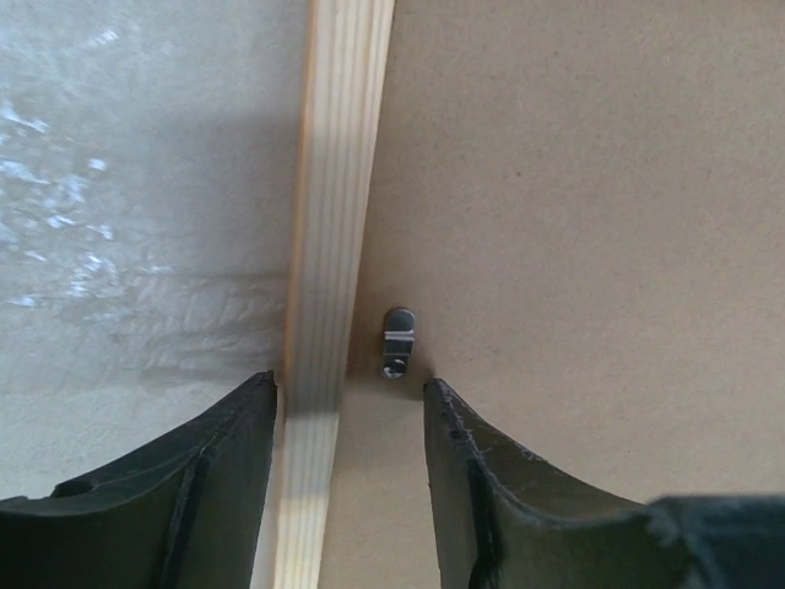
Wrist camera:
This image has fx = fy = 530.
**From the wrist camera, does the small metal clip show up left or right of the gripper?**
right

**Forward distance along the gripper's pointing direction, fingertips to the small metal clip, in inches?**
approximately 0.5 inches

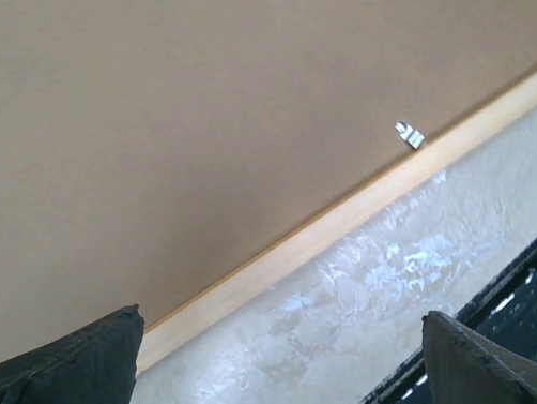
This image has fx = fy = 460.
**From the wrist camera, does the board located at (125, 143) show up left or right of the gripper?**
left

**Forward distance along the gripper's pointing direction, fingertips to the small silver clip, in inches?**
approximately 4.8 inches

